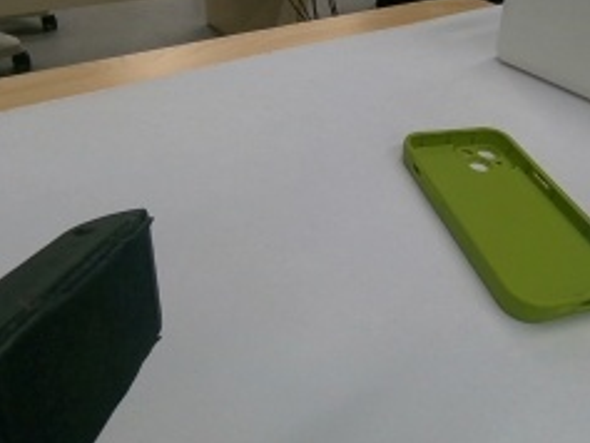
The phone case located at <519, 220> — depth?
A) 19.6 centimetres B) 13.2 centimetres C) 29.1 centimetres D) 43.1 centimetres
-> C)
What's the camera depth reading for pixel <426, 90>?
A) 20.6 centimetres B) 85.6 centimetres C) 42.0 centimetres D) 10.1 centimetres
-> C)
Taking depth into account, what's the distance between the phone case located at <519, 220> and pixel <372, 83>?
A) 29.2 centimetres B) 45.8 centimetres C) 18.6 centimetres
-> C)
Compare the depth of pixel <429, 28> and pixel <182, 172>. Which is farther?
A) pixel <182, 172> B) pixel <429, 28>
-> B)
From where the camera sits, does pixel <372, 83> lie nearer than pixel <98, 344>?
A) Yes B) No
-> B)
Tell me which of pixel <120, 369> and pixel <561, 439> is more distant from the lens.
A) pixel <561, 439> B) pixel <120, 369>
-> A)
